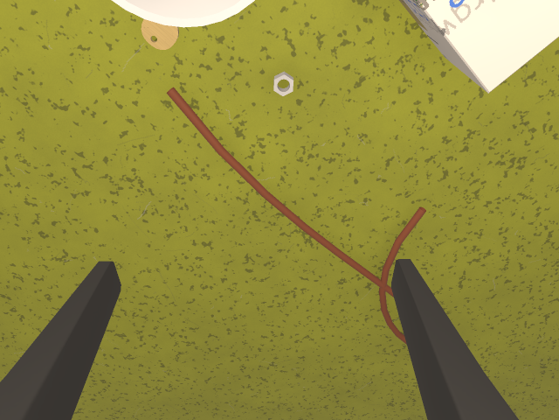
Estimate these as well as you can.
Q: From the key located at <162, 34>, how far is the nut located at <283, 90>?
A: About 8.4 centimeters.
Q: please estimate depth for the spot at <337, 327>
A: About 43.5 centimeters.
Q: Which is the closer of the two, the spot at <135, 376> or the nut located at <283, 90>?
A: The nut located at <283, 90>.
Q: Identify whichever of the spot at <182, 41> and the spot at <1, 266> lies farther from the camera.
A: The spot at <1, 266>.
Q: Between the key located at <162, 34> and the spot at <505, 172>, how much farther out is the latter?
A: About 7.1 centimeters.
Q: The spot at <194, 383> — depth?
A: About 48.9 centimeters.
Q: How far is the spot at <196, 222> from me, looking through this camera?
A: About 34.7 centimeters.
